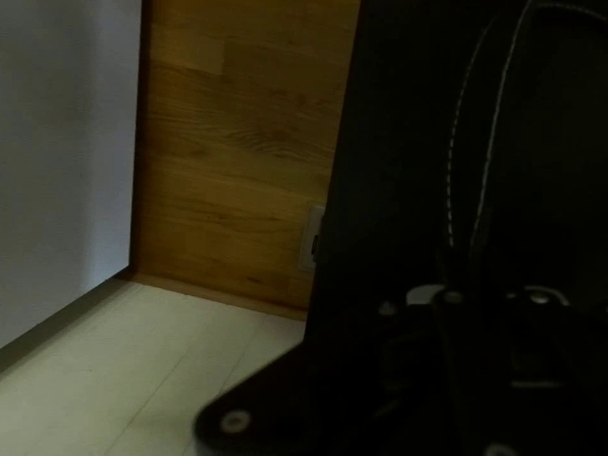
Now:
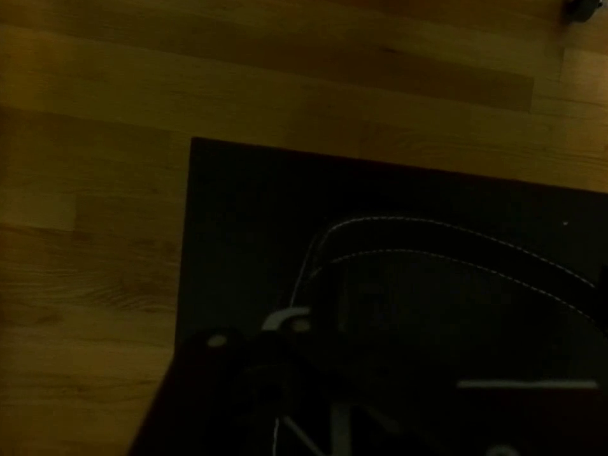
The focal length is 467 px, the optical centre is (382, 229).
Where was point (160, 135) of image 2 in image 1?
out of view
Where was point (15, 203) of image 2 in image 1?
[175, 44]
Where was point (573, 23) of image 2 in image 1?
out of view
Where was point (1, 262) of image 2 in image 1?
[163, 97]
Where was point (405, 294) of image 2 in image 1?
[548, 113]
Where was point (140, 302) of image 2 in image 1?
[272, 148]
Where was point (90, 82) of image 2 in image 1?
out of view
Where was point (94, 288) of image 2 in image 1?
[236, 130]
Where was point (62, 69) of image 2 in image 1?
out of view
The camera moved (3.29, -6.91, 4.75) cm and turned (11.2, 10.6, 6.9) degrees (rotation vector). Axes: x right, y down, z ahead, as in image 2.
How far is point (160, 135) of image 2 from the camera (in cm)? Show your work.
In image 1: out of view, so can't triangulate
Depth by eye ~ 72.0 cm
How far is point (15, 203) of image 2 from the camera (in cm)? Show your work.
In image 1: (175, 44)
Lens distortion: small
With the camera's turn undone = (175, 44) rotated by (-11.2, -10.6, -6.9) degrees = (59, 161)
Parallax in x = 59 - 15 = 44 px
Pixels from centre = 59 - 382 = -323 px
Depth = (focal length * move right - pixels from centre * move ahead) / parallax = (467 * 3.29 - (-323) * 4.75) / 44 = (1536.43 - (-1534.25)) / 44 = 3070.68 / 44 = 69.8 cm
